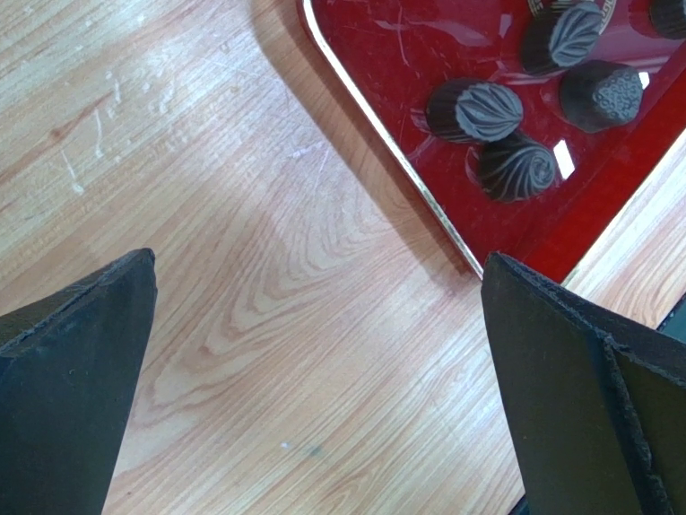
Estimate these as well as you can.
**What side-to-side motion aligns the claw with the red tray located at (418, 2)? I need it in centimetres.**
3.4 right

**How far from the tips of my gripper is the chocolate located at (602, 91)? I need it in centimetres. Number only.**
15.5

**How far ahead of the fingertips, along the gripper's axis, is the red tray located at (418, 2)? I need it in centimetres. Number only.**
10.5

